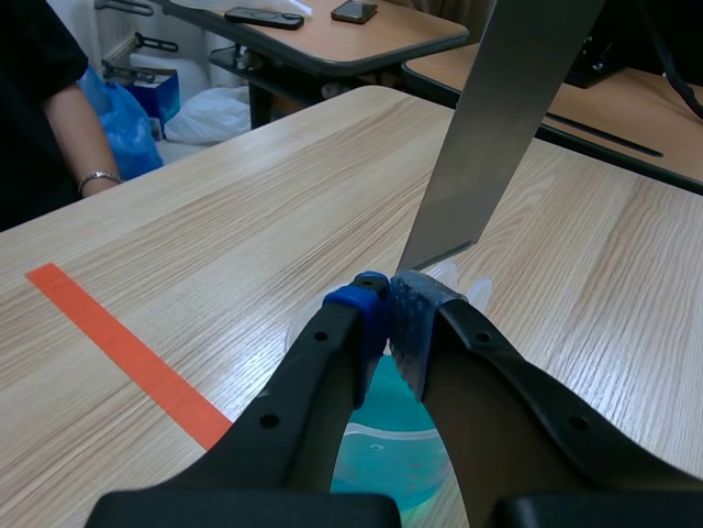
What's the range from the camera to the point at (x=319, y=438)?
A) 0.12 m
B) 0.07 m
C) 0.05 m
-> B
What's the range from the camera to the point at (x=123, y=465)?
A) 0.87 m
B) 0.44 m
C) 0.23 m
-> C
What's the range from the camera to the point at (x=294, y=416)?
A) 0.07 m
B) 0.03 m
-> A
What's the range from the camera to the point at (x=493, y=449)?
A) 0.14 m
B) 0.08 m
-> B
